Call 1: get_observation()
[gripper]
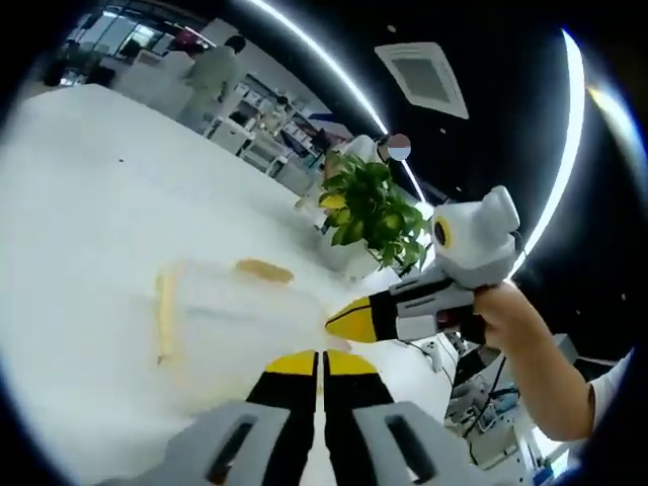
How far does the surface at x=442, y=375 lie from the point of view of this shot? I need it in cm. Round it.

59 cm

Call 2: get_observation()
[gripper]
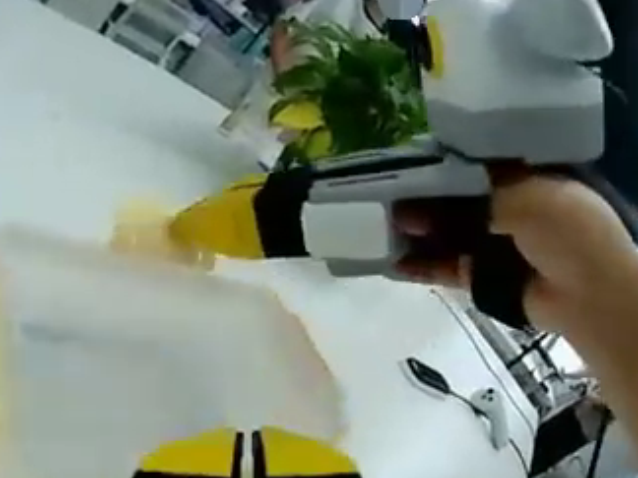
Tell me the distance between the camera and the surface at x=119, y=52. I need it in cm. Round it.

77 cm

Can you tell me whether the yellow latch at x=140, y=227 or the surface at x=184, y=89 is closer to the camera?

The yellow latch at x=140, y=227

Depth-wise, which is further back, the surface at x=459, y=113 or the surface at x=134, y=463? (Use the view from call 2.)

The surface at x=134, y=463

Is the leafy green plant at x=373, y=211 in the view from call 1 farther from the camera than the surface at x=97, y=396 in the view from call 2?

Yes

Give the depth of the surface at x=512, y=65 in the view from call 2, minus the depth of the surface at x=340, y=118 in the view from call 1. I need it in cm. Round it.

-524 cm

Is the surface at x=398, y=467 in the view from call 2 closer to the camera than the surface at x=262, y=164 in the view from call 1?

Yes

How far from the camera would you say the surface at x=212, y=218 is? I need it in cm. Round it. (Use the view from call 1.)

35 cm

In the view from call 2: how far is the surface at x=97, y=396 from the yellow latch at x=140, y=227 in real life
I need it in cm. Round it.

9 cm

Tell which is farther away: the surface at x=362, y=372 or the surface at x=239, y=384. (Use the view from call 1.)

The surface at x=239, y=384

